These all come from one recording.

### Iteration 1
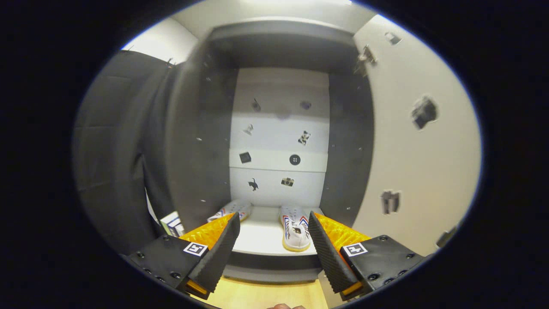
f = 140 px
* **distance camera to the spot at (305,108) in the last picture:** 454 millimetres
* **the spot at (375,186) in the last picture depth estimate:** 202 millimetres

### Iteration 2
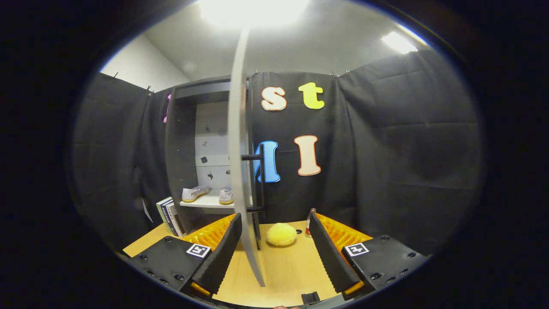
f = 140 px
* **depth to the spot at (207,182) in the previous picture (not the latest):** 315 millimetres
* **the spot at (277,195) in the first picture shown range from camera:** 489 millimetres
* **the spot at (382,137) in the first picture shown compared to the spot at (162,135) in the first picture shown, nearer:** the spot at (382,137) in the first picture shown
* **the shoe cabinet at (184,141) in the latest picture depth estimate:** 602 millimetres
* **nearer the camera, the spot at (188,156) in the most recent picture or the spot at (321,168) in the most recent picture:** the spot at (188,156) in the most recent picture
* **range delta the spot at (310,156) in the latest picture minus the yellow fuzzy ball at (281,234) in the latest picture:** 323 millimetres
